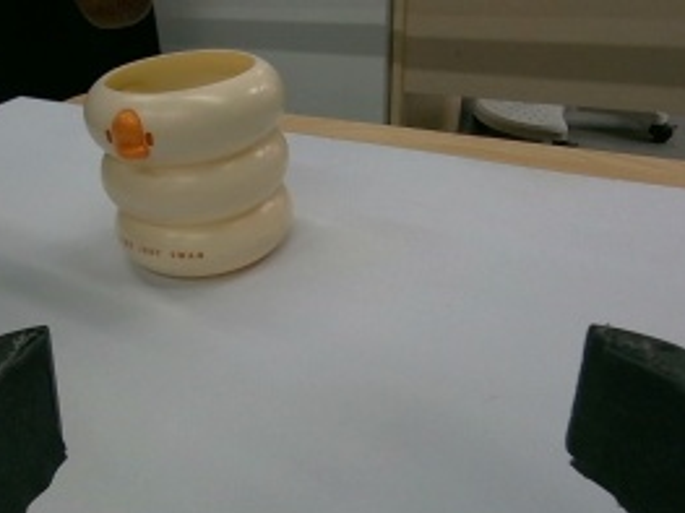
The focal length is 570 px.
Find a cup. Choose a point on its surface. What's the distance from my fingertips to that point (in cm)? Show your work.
Where the fingertips would meet: pixel (309, 344), depth ≈ 11.2 cm
Cup: pixel (188, 162), depth ≈ 26.8 cm
Forward = object depth − fingertip depth = 26.8 − 11.2 = 15.6 cm
Right of the fingertips ≈ -4.5 cm
Down from the fingertips ≈ -7.7 cm
Distance = √(forward² + right² + down²) = √(15.6² + (-4.5)² + (-7.7)²) = 18.0 cm
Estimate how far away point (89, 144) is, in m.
0.504
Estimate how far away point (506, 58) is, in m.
1.312
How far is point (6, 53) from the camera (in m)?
1.063
